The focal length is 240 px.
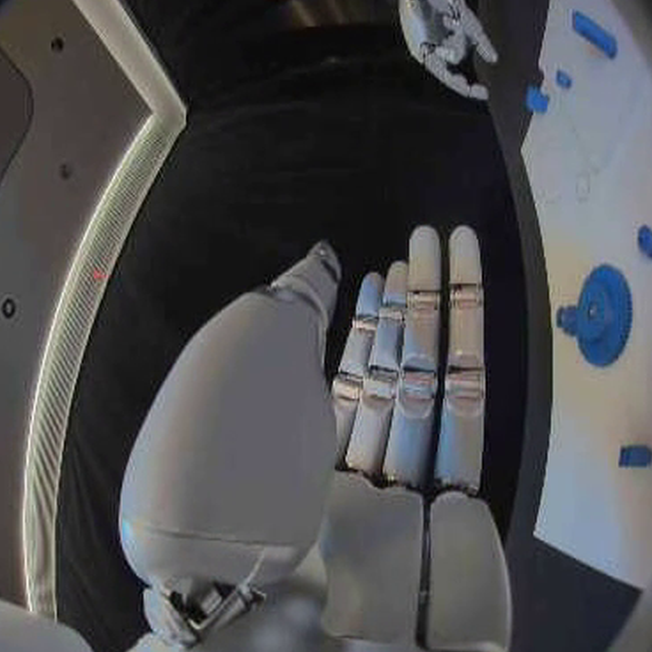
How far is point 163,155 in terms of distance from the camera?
106.0cm

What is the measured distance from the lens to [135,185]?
0.941 metres

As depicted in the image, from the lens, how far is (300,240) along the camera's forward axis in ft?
2.274

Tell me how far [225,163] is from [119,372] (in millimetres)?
821

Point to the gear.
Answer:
[599,312]

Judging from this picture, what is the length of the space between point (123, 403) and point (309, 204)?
2.803 feet

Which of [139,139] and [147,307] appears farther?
[139,139]

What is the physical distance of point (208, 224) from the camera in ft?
2.605

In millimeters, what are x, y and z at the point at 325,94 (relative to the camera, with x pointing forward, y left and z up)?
(910, -20, 847)

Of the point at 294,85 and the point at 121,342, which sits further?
the point at 294,85

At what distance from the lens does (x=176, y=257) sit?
2.554 feet

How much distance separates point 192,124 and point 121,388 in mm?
1280

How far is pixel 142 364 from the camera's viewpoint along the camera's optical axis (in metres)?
0.669

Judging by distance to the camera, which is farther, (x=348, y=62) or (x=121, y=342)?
(x=348, y=62)

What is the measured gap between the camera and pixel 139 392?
64.0 centimetres

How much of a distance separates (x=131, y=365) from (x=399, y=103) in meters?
1.303

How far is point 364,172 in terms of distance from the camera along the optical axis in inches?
28.45

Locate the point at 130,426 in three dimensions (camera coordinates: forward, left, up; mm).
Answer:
(608, 651, -276)
